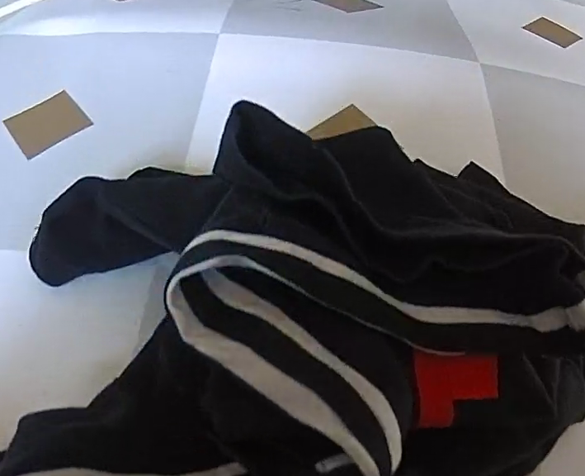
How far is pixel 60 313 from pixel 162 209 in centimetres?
6.6

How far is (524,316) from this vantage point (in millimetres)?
180

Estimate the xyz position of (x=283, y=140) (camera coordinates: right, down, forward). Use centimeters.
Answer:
(-0.2, -2.9, 18.2)

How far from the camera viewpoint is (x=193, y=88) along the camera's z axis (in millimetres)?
353

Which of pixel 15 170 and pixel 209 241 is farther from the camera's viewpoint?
pixel 15 170

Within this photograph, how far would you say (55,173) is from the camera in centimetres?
30.6

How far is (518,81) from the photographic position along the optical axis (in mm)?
380

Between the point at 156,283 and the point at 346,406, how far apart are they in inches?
5.39

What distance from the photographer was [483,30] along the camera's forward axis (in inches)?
17.35

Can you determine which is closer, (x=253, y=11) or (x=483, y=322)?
(x=483, y=322)

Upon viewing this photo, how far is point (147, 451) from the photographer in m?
0.177

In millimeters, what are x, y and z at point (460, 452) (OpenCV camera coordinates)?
(57, 68, 189)

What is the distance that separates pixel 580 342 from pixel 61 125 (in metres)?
0.286

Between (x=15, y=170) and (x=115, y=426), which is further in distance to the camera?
(x=15, y=170)

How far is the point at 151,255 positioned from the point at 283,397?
0.133m

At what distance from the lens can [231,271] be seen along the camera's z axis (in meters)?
0.171

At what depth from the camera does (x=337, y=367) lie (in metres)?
0.160

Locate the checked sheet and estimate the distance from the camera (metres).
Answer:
(263, 14), 0.416 metres
